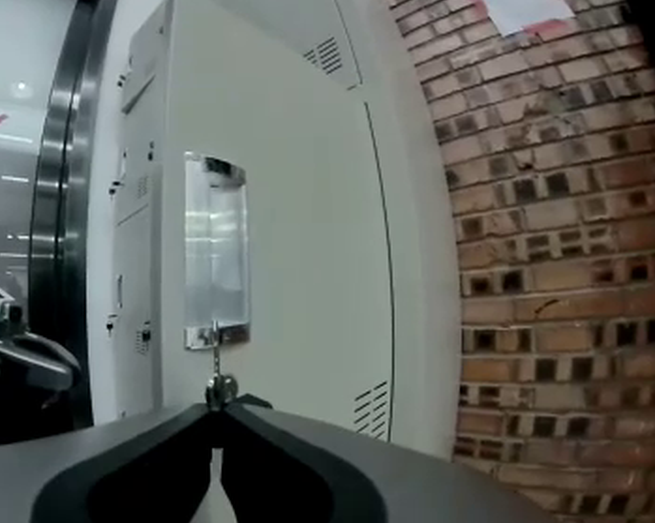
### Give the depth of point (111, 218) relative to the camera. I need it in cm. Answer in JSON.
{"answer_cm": 84.4}

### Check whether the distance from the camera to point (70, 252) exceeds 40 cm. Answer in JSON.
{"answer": true}

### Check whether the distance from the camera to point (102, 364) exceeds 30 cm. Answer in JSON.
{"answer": true}

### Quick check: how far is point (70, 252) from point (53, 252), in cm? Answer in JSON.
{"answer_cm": 8.8}

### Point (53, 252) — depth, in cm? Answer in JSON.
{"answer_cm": 71.0}

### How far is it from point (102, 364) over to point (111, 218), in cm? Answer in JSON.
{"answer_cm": 56.1}

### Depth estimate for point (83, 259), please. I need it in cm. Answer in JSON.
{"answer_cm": 75.5}

